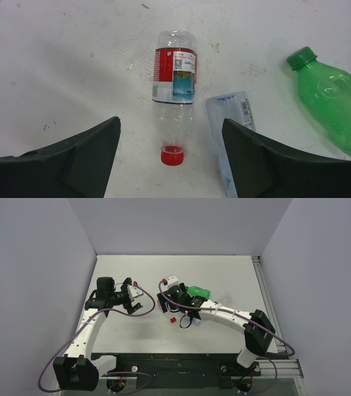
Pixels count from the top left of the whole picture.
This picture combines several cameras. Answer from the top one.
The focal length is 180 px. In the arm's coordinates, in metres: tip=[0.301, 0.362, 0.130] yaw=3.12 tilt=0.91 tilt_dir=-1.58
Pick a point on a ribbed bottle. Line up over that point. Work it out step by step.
Ribbed bottle: at (223, 109)
Where the gripper would land: (172, 114)
Error right in the image ≈ 0.067 m
Error up in the image ≈ 0.007 m
Image right, in the arm's axes = (cos(yaw), sin(yaw)) = (cos(3.12), sin(3.12)) = (-1.000, 0.022)
Image up, in the arm's axes = (-sin(yaw), cos(yaw)) = (-0.022, -1.000)
Move = error right × image right + error up × image up = 0.067 × (-1.000, 0.022) + 0.007 × (-0.022, -1.000) = (-0.067, -0.006) m
Target = tip + move = (0.301, 0.362) + (-0.067, -0.006) = (0.234, 0.356) m
Distance to move = √((-0.067)² + (-0.006)²) = 0.067 m
Lined up already (within 0.02 m)? 0.067 ≥ 0.02, so no
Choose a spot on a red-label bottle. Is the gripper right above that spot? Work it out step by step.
Red-label bottle: at (173, 92)
Where the gripper would land: (172, 114)
Error right in the image ≈ 0.002 m
Error up in the image ≈ 0.027 m
Image right, in the arm's axes = (cos(yaw), sin(yaw)) = (cos(3.12), sin(3.12)) = (-1.000, 0.022)
Image up, in the arm's axes = (-sin(yaw), cos(yaw)) = (-0.022, -1.000)
Move = error right × image right + error up × image up = 0.002 × (-1.000, 0.022) + 0.027 × (-0.022, -1.000) = (-0.003, -0.027) m
Target = tip + move = (0.301, 0.362) + (-0.003, -0.027) = (0.298, 0.335) m
Distance to move = √((-0.003)² + (-0.027)²) = 0.027 m
Lined up (within 0.02 m)? 0.027 ≥ 0.02, so no
